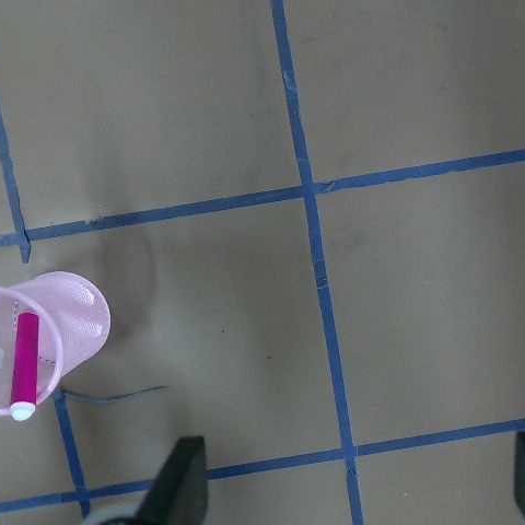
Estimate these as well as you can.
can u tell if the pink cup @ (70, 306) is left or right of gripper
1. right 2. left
2
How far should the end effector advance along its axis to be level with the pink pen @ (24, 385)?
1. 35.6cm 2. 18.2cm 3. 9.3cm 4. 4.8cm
2
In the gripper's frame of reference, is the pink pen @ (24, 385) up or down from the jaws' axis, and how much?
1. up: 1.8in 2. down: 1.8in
2
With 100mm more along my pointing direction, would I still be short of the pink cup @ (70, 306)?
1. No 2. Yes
2
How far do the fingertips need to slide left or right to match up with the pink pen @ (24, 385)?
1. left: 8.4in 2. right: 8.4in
1
